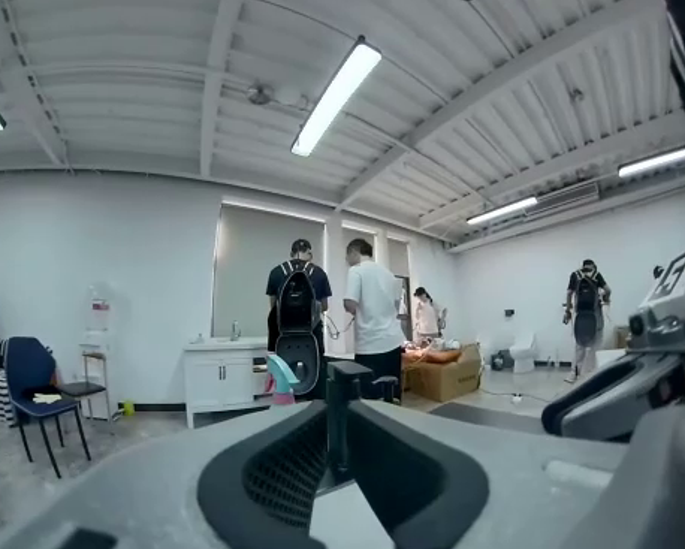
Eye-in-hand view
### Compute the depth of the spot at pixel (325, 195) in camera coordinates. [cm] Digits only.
334.7

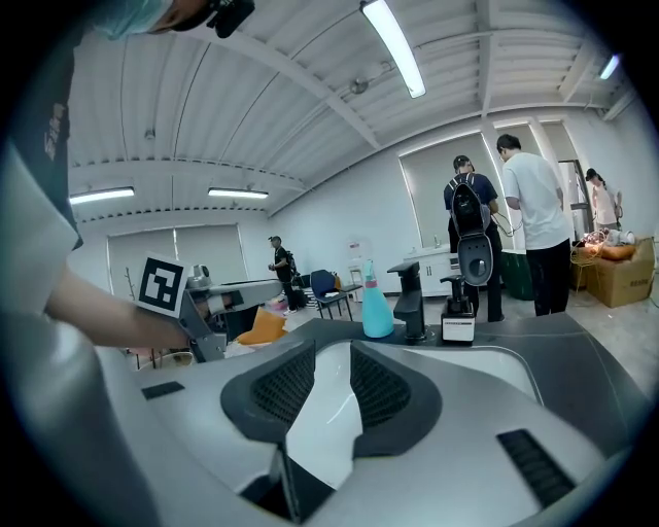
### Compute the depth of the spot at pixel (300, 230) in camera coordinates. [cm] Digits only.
402.8

